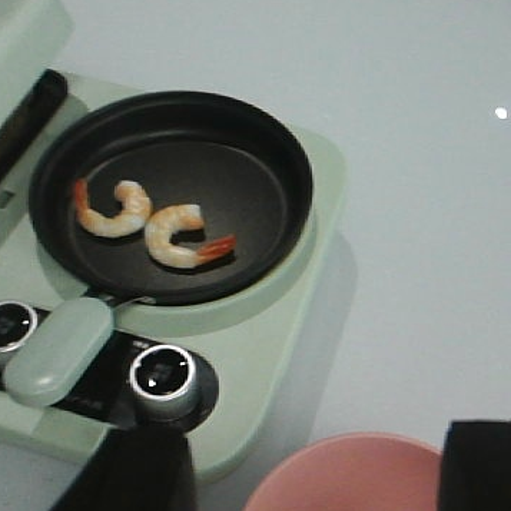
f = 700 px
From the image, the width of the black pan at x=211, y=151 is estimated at 16.2 centimeters.
